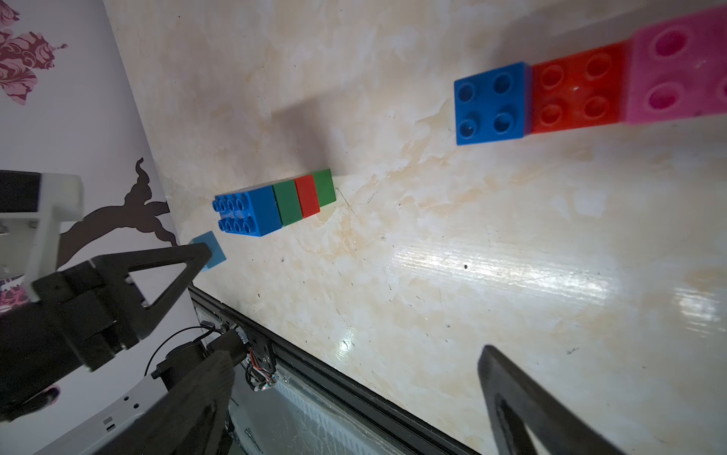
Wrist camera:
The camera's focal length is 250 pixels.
I need to know if point (x=136, y=232) is closer than 100cm to the camera.

Yes.

Going by depth from the camera, is point (x=639, y=138) the nearer one relative to point (x=82, y=441)?

Yes.

Hey, which is nearer the camera, point (x=442, y=409) or point (x=208, y=104)?

point (x=442, y=409)

Checking: how far is point (x=647, y=41) from my camera right now? I need it in cm. Just the number.

9.1

Looking at this photo, what's the depth of point (x=610, y=91)? I need it in cm. Just the number.

11.3

